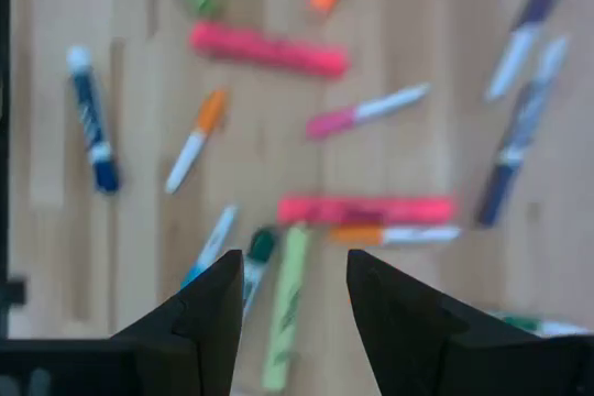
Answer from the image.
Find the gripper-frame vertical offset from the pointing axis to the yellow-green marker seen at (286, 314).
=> 11.0 cm down
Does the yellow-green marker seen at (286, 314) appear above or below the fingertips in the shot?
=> below
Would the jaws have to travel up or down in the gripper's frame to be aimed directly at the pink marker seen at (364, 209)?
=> down
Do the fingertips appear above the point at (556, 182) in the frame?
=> no
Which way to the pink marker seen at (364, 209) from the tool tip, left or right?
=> right
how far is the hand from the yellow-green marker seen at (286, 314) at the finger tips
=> approx. 16.0 cm
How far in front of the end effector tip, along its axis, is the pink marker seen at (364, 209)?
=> approx. 13.5 cm
